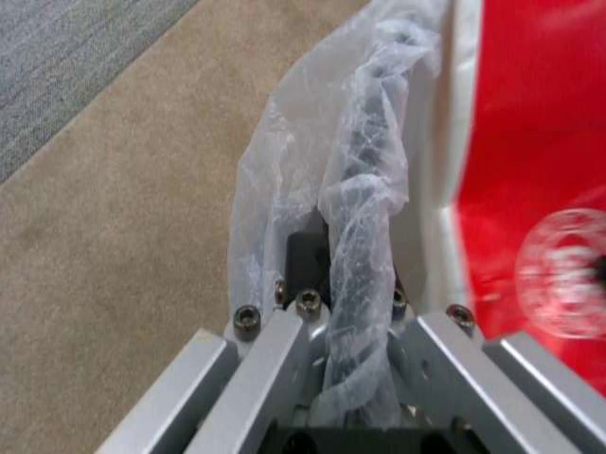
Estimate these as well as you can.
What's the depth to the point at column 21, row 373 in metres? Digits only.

0.33

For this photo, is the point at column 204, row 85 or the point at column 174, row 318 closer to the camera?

point at column 174, row 318

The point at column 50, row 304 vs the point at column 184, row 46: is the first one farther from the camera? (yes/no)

no

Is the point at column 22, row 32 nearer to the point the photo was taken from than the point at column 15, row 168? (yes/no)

no

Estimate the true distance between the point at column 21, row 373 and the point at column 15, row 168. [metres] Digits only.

0.23

